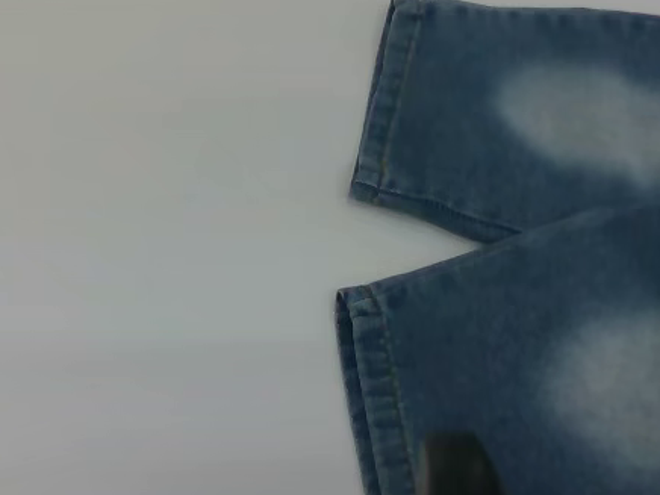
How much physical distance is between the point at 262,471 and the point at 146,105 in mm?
279

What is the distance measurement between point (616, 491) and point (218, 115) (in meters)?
0.338

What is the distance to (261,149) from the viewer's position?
1.954 ft

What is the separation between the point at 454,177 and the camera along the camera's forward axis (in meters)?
0.573

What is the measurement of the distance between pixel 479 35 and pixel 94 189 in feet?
0.936

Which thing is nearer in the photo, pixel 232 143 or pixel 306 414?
pixel 306 414

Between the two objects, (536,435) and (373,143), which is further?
(373,143)

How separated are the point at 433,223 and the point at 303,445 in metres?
0.166

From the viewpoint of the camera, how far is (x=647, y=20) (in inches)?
26.48

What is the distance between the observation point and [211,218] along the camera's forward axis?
558mm

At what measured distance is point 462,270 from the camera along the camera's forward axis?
1.728 feet

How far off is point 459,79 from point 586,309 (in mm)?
199

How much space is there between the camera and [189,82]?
63.4cm

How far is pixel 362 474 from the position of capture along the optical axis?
45.3 centimetres

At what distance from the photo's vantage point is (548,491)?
1.441 ft

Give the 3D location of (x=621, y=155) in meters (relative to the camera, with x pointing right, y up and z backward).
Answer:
(0.180, 0.057, -0.590)

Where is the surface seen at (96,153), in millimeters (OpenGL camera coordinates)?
(-149, 60, -589)

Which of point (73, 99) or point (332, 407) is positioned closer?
point (332, 407)

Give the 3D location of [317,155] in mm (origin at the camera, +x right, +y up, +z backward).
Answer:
(-8, 59, -594)

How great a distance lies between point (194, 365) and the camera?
491mm

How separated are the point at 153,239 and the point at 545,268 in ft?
0.742
